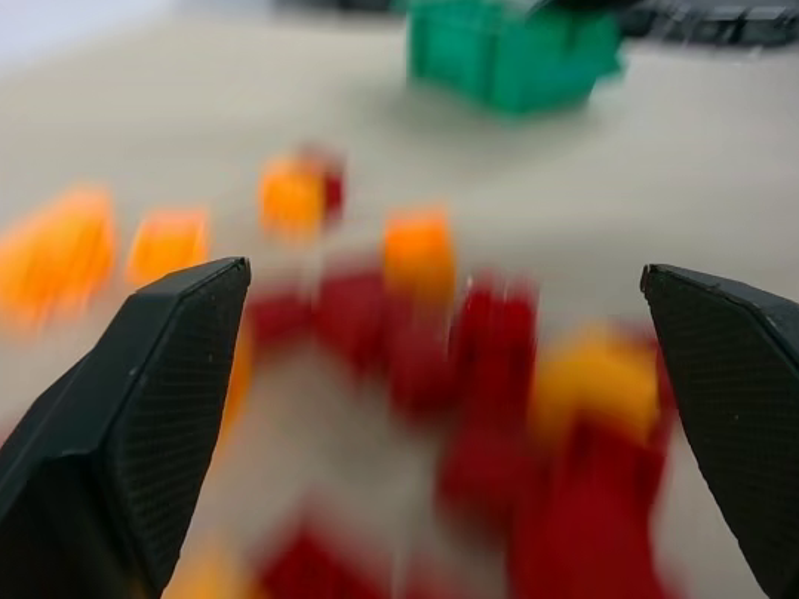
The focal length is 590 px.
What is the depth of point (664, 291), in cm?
9.8
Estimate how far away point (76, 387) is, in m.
0.062
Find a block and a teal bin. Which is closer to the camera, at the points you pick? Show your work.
Block: pixel (417, 239), depth: about 26.1 cm
Teal bin: pixel (516, 61), depth: about 46.6 cm
Compare the depths: 26.1 < 46.6
Closer: block
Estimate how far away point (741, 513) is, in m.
0.074
